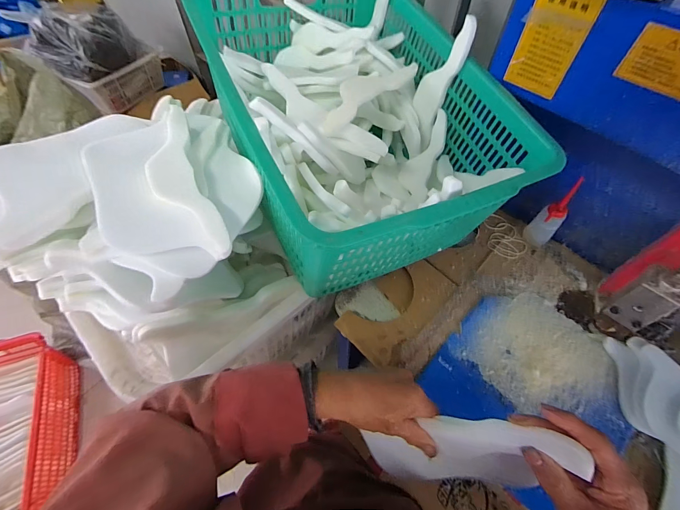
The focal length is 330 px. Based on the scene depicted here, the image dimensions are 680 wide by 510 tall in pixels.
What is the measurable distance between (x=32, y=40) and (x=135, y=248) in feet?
4.74

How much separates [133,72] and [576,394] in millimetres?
1930

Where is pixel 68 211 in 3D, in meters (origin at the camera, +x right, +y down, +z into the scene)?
(-0.341, -0.054, 0.413)

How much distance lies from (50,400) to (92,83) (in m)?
1.21

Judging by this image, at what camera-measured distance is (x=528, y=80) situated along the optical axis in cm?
49.9

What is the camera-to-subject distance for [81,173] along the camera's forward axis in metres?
0.42

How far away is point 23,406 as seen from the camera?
108.8cm

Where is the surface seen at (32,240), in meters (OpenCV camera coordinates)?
(-0.368, -0.018, 0.393)

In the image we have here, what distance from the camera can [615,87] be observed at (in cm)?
42.9

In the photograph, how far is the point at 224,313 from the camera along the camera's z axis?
1.691 ft

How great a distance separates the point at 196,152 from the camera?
486 millimetres

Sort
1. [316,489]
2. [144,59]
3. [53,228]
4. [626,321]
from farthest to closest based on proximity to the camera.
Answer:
[144,59], [316,489], [53,228], [626,321]

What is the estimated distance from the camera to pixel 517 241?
0.73 m

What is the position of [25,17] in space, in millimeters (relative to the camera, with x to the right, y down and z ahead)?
(-1180, -891, 1235)

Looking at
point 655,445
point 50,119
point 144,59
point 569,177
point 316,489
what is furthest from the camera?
point 144,59

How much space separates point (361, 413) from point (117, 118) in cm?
54.7

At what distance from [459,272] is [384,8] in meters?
0.55

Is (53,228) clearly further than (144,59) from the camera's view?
No

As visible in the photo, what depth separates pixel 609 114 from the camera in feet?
1.47

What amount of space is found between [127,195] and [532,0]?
23.24 inches

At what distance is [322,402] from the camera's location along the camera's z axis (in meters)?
0.33

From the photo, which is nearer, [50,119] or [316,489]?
[316,489]

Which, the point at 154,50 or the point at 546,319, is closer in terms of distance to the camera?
the point at 546,319
